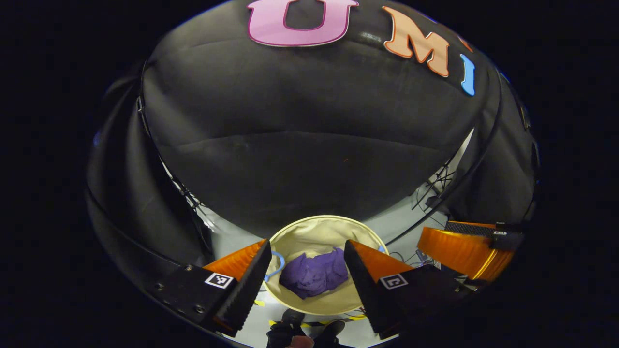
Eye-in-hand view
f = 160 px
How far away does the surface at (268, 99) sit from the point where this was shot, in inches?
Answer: 13.0 inches
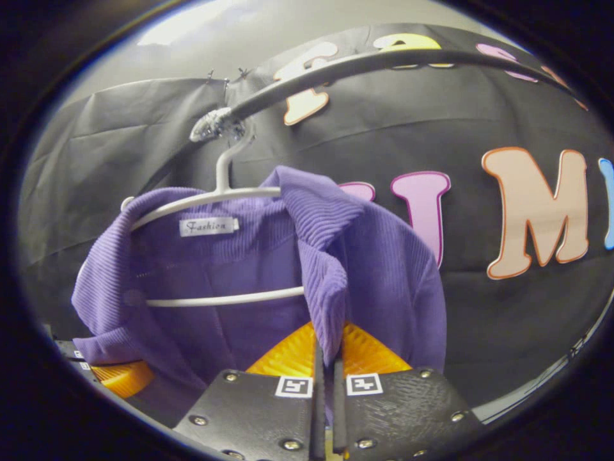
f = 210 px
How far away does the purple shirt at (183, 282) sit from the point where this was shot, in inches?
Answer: 6.2 inches
